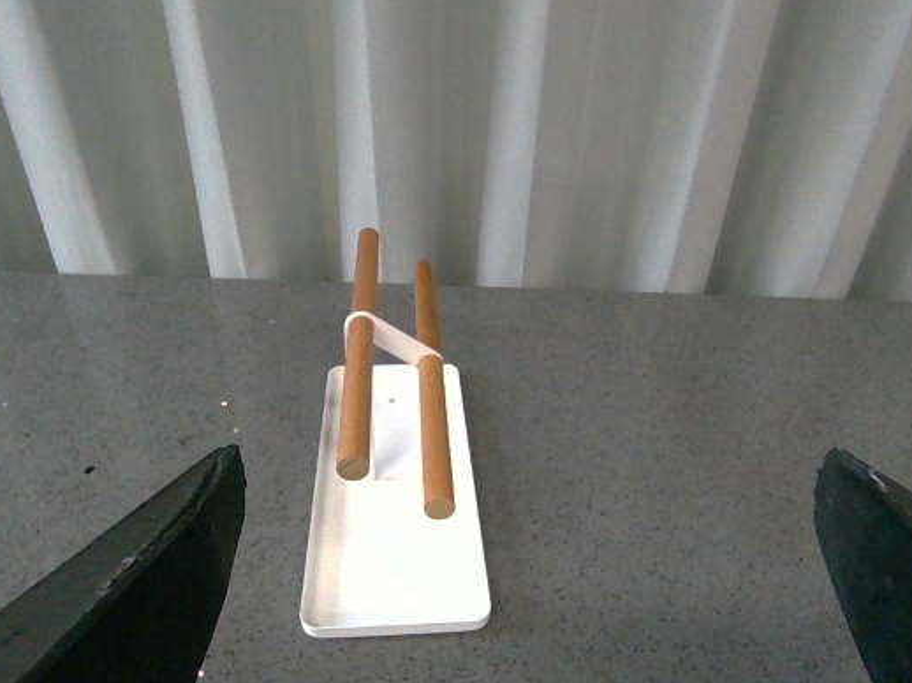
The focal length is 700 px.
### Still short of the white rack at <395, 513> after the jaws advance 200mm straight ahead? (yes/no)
Yes

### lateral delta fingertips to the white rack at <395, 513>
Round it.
5cm left

